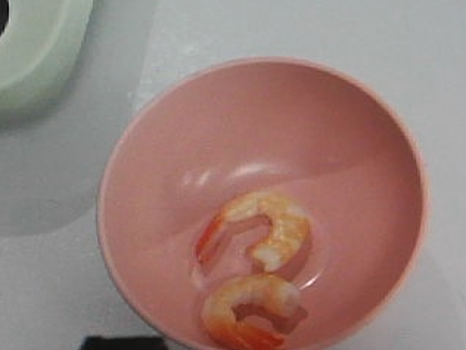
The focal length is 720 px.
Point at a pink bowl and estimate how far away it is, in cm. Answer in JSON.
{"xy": [289, 127], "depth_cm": 34.6}
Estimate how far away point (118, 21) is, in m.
0.411
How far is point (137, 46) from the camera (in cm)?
40.3
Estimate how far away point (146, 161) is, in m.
0.320
